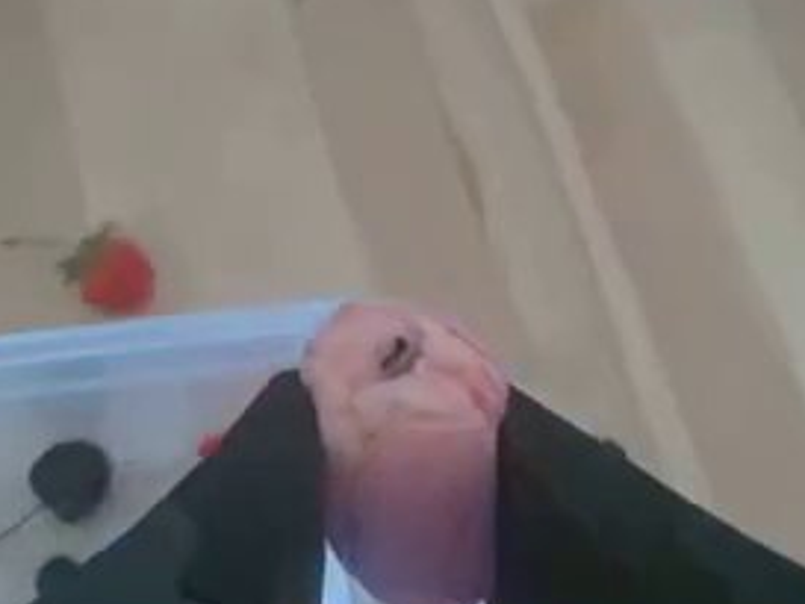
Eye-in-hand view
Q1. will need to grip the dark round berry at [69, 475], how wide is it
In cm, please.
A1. 2.5

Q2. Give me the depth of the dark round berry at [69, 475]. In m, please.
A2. 0.312

